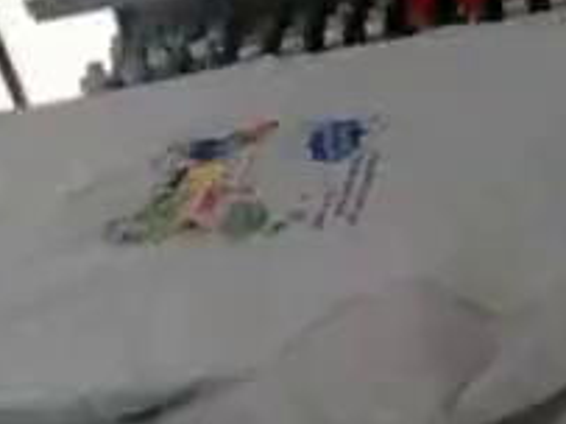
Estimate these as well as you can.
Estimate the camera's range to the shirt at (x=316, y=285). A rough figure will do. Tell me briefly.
40 cm.
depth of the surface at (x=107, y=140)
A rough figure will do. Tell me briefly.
Estimated at 64 cm.
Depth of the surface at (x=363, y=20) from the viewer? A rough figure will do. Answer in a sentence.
It's roughly 153 cm from the lens.
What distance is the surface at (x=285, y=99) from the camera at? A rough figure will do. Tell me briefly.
Somewhere near 62 cm.
